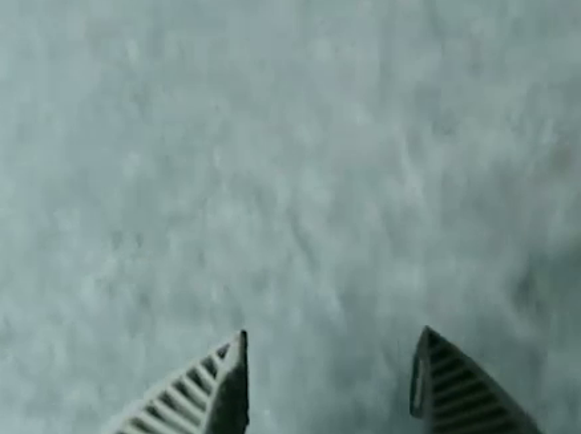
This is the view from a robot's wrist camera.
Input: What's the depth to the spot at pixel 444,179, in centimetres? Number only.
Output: 16.9
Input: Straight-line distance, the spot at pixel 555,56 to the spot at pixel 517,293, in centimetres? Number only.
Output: 7.4
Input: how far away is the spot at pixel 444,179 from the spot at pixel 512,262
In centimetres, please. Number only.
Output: 3.0
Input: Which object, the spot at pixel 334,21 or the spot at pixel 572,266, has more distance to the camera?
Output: spot at pixel 334,21
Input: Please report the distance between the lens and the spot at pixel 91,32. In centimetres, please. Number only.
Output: 21.4
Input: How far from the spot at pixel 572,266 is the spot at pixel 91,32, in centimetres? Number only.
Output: 17.2
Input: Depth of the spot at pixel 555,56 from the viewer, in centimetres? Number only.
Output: 17.8
